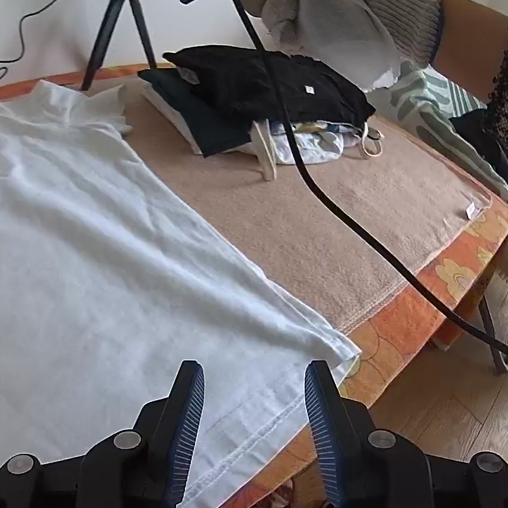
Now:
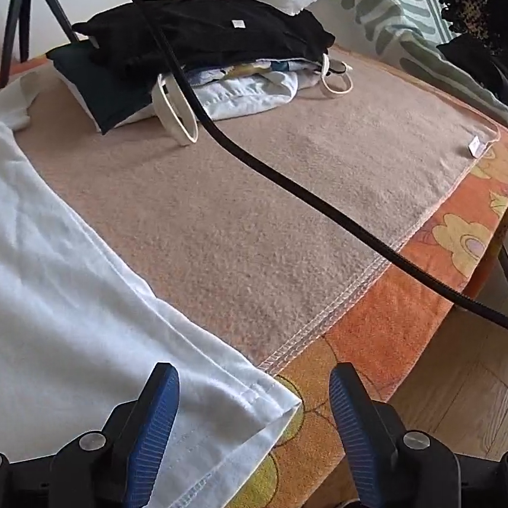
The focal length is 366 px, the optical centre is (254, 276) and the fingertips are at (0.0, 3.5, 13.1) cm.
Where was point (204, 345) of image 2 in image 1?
[304, 311]
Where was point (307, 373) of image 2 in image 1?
[362, 338]
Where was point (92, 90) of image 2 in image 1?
[195, 120]
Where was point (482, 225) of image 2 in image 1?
[470, 269]
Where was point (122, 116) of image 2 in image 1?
[223, 147]
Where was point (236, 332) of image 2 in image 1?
[320, 308]
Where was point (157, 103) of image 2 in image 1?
[257, 143]
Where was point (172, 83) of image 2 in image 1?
[266, 129]
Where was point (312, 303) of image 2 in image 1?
[362, 299]
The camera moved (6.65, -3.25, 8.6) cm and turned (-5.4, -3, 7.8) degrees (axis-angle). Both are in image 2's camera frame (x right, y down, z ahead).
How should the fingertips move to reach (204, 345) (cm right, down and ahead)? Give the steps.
Same point in image 1: (304, 311)
Lens distortion: small
With the camera's turn undone = (304, 311) rotated by (5.4, 3, -7.8) degrees = (325, 268)
Shift in x = 325 - 204 = 121 px
Pixels from centre = 325 - 254 = 71 px
Depth = (focal length * move right - pixels from centre * move ahead) / shift = (366 * 6.65 - 71 * 8.6) / 121 = (2433.9 - 610.6) / 121 = 1823.3 / 121 = 15.1 cm
Right of the camera = (x - centre x) * depth / focal length = (204 - 254) * 15.1 / 366 = -2.1 cm
Down from the camera = (y - centre y) * depth / focal length = (345 - 276) * 15.1 / 366 = 2.8 cm
From the fingertips = (right, down, depth) - fingertips = (-2.1, 2.8, 15.1) - (0.0, 3.5, 13.1) = (-2.1, -0.7, 2.0) cm
If I closed now, would that point be between the fingertips? no
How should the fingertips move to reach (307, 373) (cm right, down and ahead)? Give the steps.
Same point in image 1: (362, 338)
Lens distortion: small
With the camera's turn undone = (362, 338) rotated by (5.4, 3, -7.8) degrees = (387, 287)
Shift in y = 287 - 373 = -86 px
Pixels from centre = 287 - 276 = 11 px
Depth = (focal length * move down - pixels from centre * move ahead) / shift = (366 * (-3.25) - 11 * 8.6) / (-86) = (-1189.5 - 94.6) / (-86) = -1284.1 / (-86) = 14.9 cm
Right of the camera ≈ 2.2 cm
Down from the camera ≈ 4.1 cm
From the fingertips = (right, down, depth) - fingertips = (2.2, 4.1, 14.9) - (0.0, 3.5, 13.1) = (2.2, 0.6, 1.8) cm
If I closed now, would that point be between the fingertips? no
